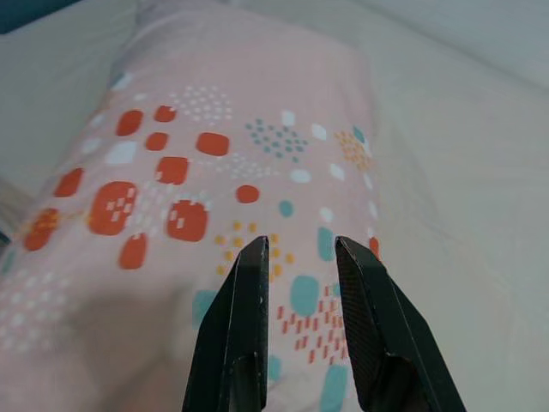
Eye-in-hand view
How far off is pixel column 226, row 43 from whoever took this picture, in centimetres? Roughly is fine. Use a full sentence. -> Pixel column 226, row 43 sits 41 cm from the camera.
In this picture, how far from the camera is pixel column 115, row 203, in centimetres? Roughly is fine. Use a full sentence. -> From the lens, pixel column 115, row 203 is about 26 cm away.
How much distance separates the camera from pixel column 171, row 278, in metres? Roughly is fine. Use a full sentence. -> The depth of pixel column 171, row 278 is 0.24 m.
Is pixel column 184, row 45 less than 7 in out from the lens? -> no
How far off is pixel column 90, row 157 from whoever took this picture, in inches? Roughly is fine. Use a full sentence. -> The range from the camera to pixel column 90, row 157 is 11 in.
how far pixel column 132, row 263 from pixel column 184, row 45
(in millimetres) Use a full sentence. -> In the real scene, pixel column 132, row 263 and pixel column 184, row 45 are separated by 271 mm, point to point.
